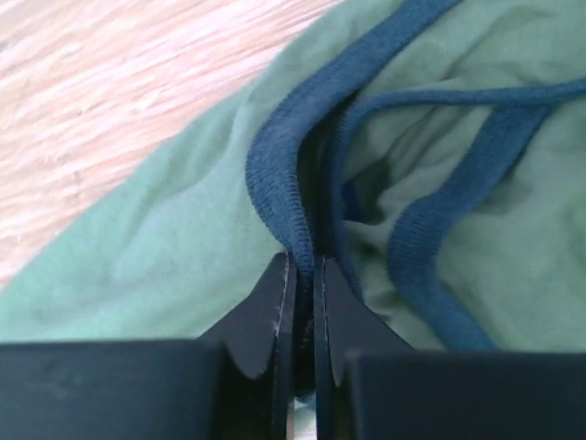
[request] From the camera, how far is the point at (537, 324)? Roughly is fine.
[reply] 18 centimeters
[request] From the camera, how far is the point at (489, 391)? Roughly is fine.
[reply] 3 centimeters
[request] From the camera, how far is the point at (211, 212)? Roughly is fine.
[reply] 21 centimeters
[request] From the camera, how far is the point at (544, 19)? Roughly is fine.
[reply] 18 centimeters
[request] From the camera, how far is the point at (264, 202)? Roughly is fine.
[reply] 15 centimeters
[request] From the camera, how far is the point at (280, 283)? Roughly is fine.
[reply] 12 centimeters
